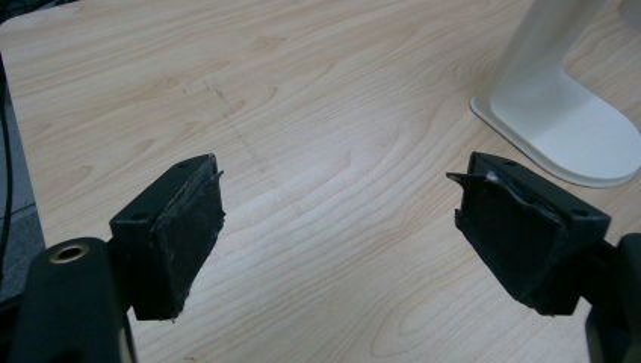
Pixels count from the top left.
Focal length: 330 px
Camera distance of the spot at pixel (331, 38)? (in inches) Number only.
13.7
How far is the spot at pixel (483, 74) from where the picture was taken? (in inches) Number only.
12.9
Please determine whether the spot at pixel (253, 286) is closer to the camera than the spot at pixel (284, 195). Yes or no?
yes
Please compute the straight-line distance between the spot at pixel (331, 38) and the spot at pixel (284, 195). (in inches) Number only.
7.7
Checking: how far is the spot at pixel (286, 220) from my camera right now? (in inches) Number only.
9.3
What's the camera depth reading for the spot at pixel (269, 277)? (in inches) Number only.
8.4
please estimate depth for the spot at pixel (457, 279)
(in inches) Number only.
8.6
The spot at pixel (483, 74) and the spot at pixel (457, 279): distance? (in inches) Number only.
8.5
